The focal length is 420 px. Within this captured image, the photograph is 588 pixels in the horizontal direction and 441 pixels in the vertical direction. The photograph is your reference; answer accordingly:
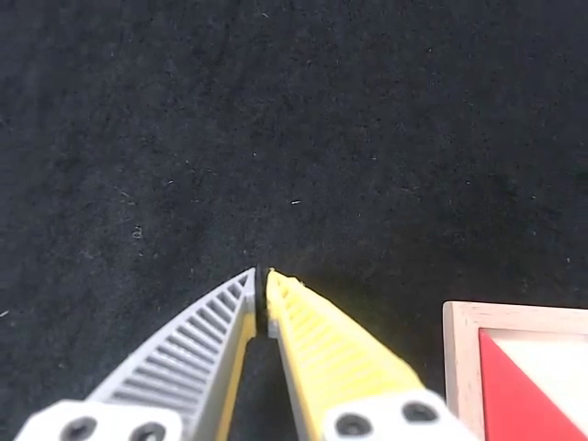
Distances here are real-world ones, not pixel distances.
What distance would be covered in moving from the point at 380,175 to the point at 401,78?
2.02 inches

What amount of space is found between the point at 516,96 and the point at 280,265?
0.143 meters

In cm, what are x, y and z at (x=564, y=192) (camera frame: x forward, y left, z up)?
(19.4, -13.0, 1.1)

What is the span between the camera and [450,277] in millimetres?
178

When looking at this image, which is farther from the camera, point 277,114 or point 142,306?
point 277,114

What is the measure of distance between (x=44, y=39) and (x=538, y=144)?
0.233m

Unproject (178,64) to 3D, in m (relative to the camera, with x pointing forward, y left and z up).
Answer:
(0.192, 0.048, 0.069)

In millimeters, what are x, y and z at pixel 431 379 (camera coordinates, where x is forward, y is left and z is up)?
(166, -58, -65)

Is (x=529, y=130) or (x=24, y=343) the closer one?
(x=24, y=343)

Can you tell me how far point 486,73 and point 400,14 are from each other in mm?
52

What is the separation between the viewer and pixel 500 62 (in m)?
0.208

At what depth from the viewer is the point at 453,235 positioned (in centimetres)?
18.3

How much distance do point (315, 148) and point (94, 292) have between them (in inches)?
4.28

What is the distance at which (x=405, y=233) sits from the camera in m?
0.181

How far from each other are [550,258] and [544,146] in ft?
0.177

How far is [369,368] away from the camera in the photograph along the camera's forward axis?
0.092 metres

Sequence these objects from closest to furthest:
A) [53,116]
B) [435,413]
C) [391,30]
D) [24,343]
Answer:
[435,413]
[24,343]
[53,116]
[391,30]

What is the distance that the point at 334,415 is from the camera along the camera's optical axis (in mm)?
75

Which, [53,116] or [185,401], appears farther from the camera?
[53,116]

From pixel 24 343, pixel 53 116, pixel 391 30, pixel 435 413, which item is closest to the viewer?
pixel 435 413

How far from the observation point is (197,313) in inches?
4.52

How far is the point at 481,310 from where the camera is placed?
16.7 centimetres

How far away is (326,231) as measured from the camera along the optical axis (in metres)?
0.177
